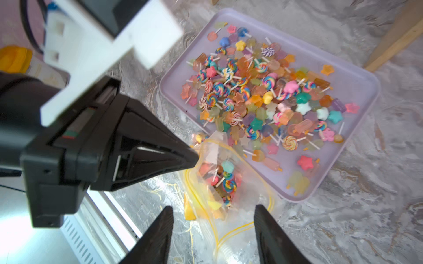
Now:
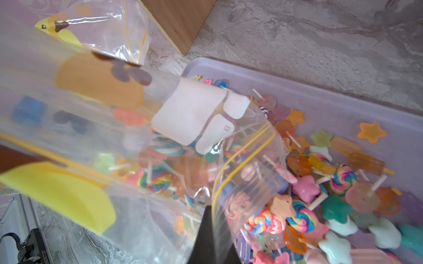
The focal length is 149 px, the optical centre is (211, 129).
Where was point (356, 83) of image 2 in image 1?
[326, 45]
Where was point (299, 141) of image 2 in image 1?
[290, 70]
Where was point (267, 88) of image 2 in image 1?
[275, 38]
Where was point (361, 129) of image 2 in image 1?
[323, 68]
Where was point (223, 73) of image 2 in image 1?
[245, 23]
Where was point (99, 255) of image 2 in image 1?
hidden
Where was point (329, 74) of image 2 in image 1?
[313, 37]
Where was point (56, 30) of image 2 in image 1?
out of view
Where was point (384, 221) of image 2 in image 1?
[323, 107]
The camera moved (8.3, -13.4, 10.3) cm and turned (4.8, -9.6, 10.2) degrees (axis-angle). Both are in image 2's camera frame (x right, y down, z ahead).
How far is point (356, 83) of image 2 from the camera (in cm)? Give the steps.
Same point in image 1: (326, 45)
Lens distortion: small, but non-square pixels can throw off triangulation
Depth by eye ≈ 18.7 cm
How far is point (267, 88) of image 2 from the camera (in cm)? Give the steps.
Same point in image 1: (275, 38)
Lens distortion: small, but non-square pixels can throw off triangulation
Depth by eye ≈ 22.7 cm
